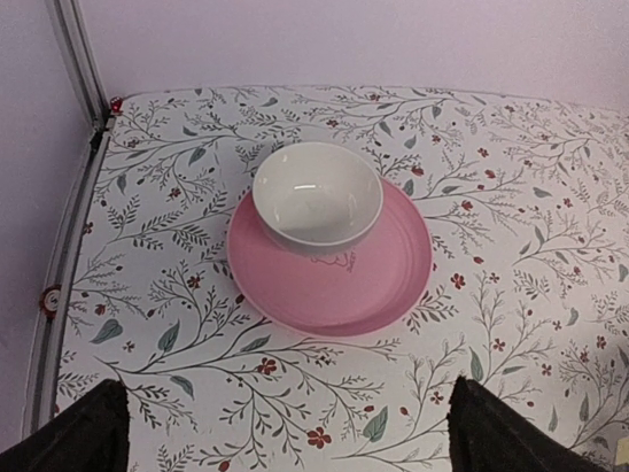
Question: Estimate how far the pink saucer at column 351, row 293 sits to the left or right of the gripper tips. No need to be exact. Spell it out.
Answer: right by six centimetres

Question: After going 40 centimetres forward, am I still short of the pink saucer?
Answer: no

